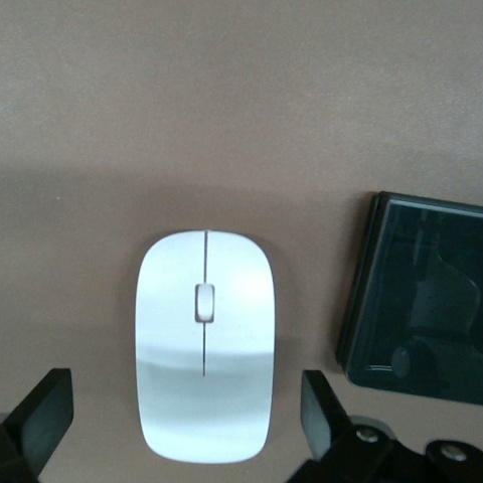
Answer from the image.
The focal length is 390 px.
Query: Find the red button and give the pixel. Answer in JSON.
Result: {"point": null}
